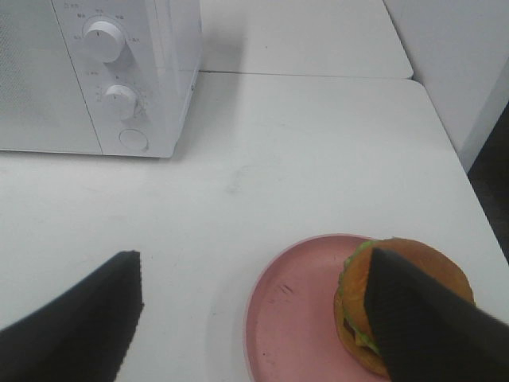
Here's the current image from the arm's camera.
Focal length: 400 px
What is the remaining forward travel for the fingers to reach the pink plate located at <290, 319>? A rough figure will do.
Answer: about 9 inches
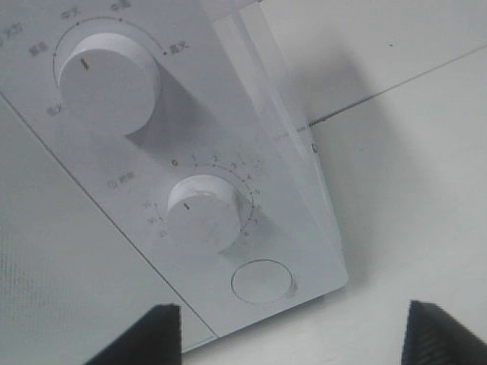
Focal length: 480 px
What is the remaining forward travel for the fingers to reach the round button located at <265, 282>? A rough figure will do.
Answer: about 6 inches
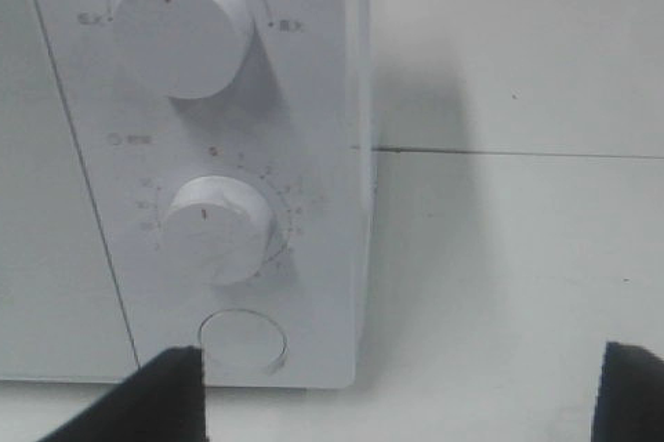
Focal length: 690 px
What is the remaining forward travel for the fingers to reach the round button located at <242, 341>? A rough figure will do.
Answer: about 6 inches
